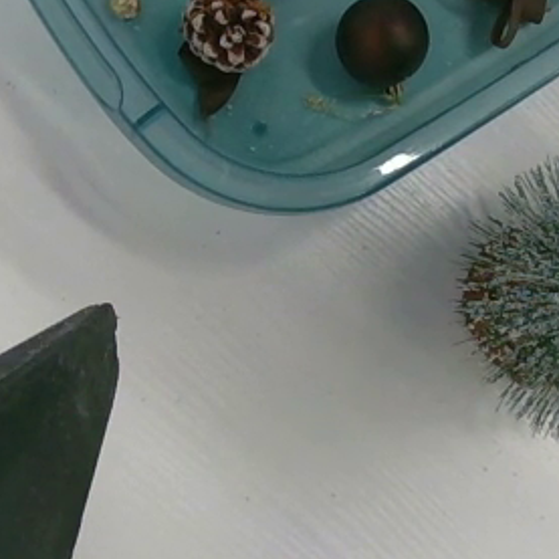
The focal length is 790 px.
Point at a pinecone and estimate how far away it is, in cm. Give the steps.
Position in the image: (229, 23)
Opposite edges: (189, 6), (270, 41)
Span in the image = sqrt((270 - 189)**2 + (41 - 6)**2) = 88 px
Actual span ~ 4.2 cm
Distance = focal length * actual span / span in the image = 790 * 4.2 / 88 = 37.7 cm
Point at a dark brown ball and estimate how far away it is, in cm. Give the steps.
Position in the image: (380, 39)
Opposite edges: (349, 72), (414, 7)
Span in the image = sqrt((414 - 349)**2 + (72 - 7)**2) = 92 px
Actual span ~ 4.6 cm
Distance = focal length * actual span / span in the image = 790 * 4.6 / 92 = 39.5 cm
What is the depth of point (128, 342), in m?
0.38
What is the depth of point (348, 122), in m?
0.42
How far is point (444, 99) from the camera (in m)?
0.43
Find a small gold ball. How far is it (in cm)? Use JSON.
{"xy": [126, 3], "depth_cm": 39.3}
